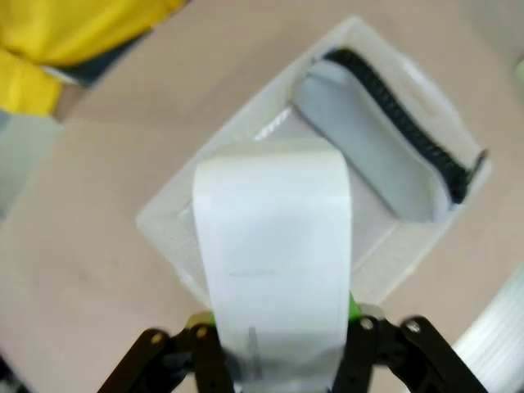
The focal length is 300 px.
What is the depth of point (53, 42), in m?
0.28
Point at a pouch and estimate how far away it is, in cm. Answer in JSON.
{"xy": [360, 147], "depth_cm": 28.2}
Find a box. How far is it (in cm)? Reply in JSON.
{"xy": [274, 246], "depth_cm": 8.7}
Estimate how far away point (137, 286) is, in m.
0.33
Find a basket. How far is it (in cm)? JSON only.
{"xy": [168, 237], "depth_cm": 26.9}
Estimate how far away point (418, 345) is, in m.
0.08
